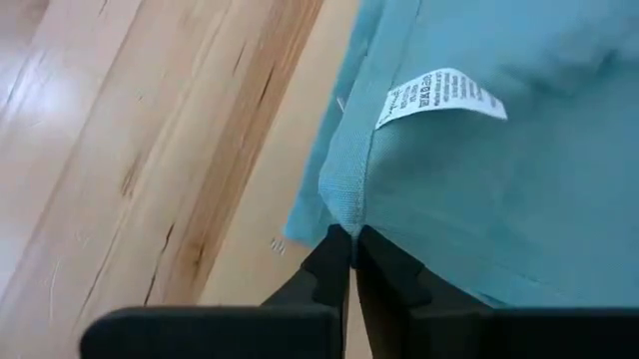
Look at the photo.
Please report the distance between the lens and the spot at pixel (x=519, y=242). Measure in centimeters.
Close to 16 cm.
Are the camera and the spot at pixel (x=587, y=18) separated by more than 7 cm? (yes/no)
Yes.
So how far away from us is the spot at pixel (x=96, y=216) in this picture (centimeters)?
The depth is 16 cm.
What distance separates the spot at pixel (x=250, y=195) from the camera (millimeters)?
Around 164 mm.
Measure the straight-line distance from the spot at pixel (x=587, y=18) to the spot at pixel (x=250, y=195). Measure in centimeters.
~19 cm
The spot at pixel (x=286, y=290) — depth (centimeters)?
Roughly 6 cm from the viewpoint.
